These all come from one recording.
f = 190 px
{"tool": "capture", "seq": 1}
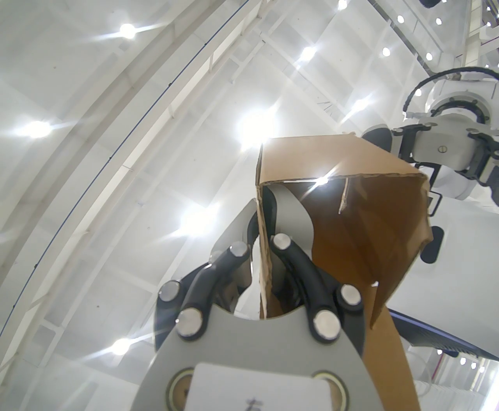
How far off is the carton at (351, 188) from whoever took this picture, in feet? It's roughly 0.5 feet from the lens.
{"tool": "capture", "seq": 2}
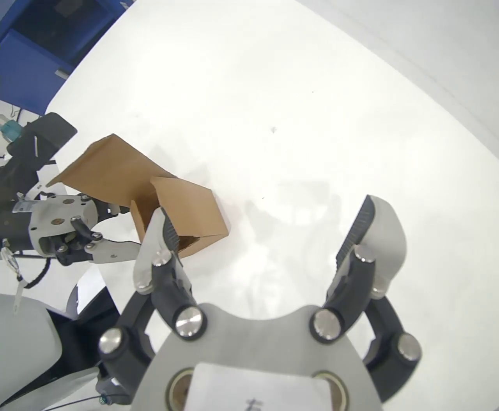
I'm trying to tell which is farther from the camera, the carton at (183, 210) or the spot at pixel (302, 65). The spot at pixel (302, 65) is farther.
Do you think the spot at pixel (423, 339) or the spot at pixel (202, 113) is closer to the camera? Should be the spot at pixel (423, 339).
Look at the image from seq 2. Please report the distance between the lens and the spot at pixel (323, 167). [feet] That's 0.8 feet.
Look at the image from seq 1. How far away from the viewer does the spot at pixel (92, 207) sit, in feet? 11.8 feet.
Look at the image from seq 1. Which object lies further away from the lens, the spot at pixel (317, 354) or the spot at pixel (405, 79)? The spot at pixel (405, 79) is further away.
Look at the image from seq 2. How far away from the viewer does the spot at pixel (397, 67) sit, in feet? Looks like 0.8 feet.
